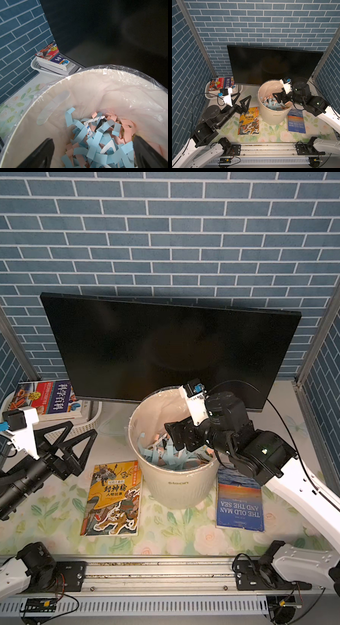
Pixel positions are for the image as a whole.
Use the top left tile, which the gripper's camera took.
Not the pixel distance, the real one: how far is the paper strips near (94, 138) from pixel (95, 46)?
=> 24.5cm
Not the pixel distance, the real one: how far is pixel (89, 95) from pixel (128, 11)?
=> 18.3cm
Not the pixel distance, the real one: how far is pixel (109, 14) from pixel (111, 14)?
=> 0.4cm
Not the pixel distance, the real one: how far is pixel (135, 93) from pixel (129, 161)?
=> 16.6cm
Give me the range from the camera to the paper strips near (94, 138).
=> 27.5cm
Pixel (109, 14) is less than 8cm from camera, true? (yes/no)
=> No
